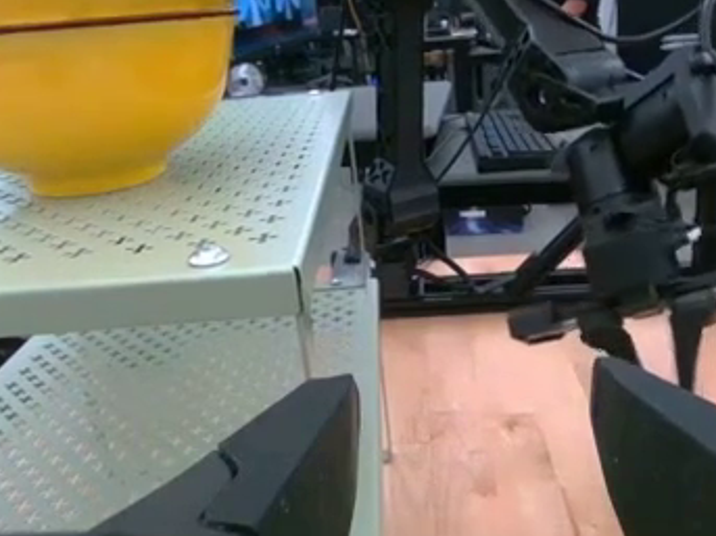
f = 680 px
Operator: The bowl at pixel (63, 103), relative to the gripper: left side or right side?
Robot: Pretty sure it's left.
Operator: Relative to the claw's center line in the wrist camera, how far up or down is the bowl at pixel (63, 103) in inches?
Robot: That's 1.3 inches up, gripper frame.
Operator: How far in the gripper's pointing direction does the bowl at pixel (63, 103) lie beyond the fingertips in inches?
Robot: I'd say 4.3 inches.
